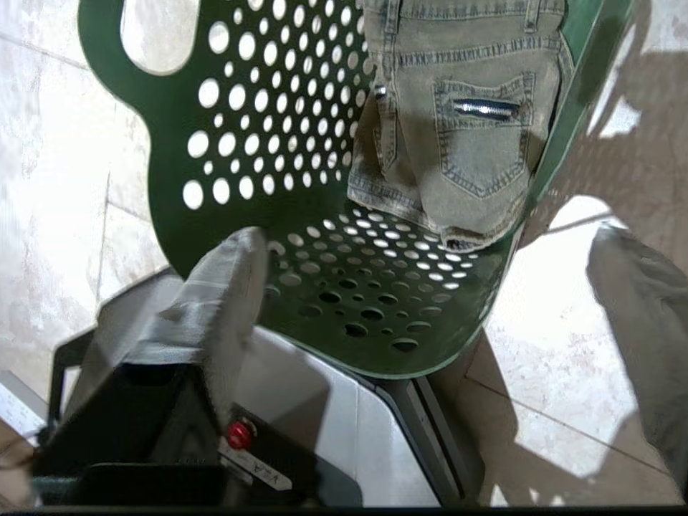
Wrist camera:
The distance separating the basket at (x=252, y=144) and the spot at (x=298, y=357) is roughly 19.4 cm.
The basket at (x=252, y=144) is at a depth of 42.0 cm.
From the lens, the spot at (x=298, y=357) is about 40.6 cm away.
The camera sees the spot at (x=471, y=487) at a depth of 48.0 cm.
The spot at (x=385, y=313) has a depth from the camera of 36.2 cm.
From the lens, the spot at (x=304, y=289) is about 37.9 cm away.
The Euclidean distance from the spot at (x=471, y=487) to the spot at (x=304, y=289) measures 29.9 cm.
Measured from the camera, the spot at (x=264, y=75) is 40.1 cm away.
